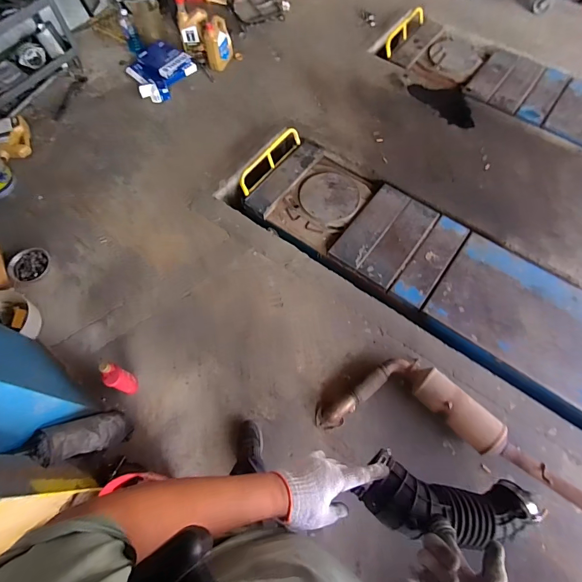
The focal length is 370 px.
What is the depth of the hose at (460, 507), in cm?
64.7
